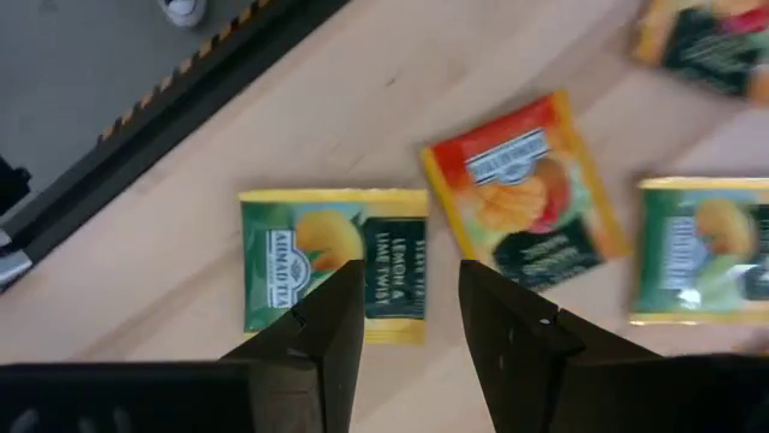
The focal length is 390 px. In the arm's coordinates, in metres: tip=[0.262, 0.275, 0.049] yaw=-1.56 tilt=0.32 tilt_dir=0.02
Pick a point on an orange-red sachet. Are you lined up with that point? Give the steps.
Orange-red sachet: at (526, 191)
Spot straight below the gripper: (409, 255)
Offset right in the picture: about 0.048 m
Offset up in the picture: about 0.026 m
Picture right, in the arm's axes = (cos(yaw), sin(yaw)) = (cos(-1.56), sin(-1.56)) = (0.011, -1.000)
Picture up, in the arm's axes = (-sin(yaw), cos(yaw)) = (1.000, 0.011)
Move = offset right * picture right + offset up * picture up = 0.048 * (0.011, -1.000) + 0.026 * (1.000, 0.011) = (0.027, -0.048) m
Goal = tip + move = (0.262, 0.275) + (0.027, -0.048) = (0.289, 0.227) m
Distance to move = sqrt(0.027^2 + (-0.048)^2) = 0.055 m
Lined up (within 0.02 m)? 0.055 >= 0.02, so no
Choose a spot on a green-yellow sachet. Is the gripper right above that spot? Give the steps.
Green-yellow sachet: at (317, 231)
Spot straight below the gripper: (409, 255)
Offset right in the picture: about -0.037 m
Offset up in the picture: about 0.010 m
Picture right, in the arm's axes = (cos(yaw), sin(yaw)) = (cos(-1.56), sin(-1.56)) = (0.011, -1.000)
Picture up, in the arm's axes = (-sin(yaw), cos(yaw)) = (1.000, 0.011)
Move = offset right * picture right + offset up * picture up = -0.037 * (0.011, -1.000) + 0.010 * (1.000, 0.011) = (0.010, 0.037) m
Goal = tip + move = (0.262, 0.275) + (0.010, 0.037) = (0.272, 0.312) m
Distance to move = sqrt(0.010^2 + 0.037^2) = 0.038 m
Lined up (within 0.02 m)? 0.038 >= 0.02, so no
